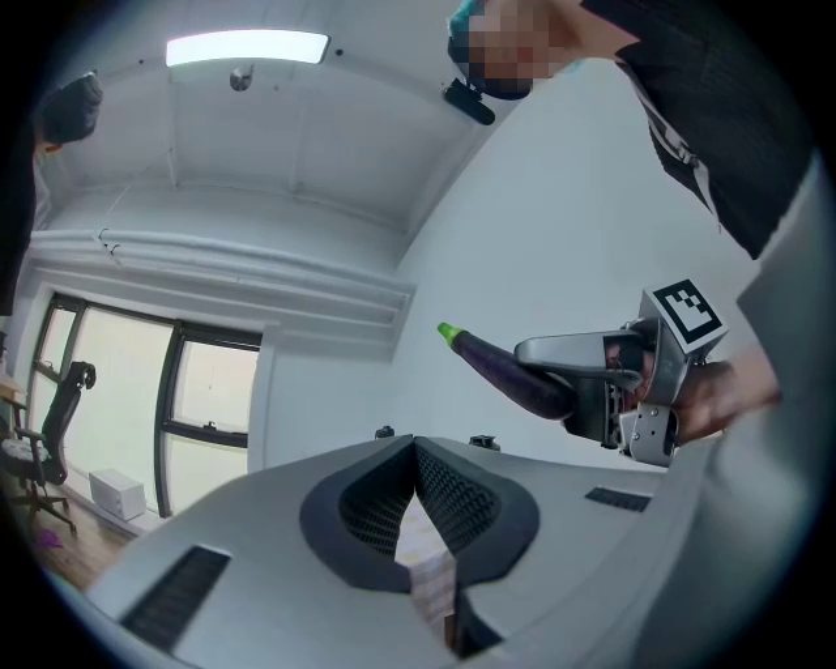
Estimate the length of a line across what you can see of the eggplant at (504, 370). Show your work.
Actual size ≈ 3.3 cm
Opposite edges: (496, 387), (513, 354)
Size in the image = √((513 − 496)² + (387 − 354)²) = 37 px
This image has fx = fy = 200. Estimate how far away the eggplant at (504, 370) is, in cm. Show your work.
Distance from the camera = focal length × actual size / size in the image = 200 × 3.3 / 37 = 17.8 cm
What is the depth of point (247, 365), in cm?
133.3
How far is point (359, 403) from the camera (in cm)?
144.3
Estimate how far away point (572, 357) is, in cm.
12.7
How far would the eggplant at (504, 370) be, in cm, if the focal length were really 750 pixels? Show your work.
Distance from the camera = focal length × actual size / size in the image = 750 × 3.3 / 37 = 66.9 cm
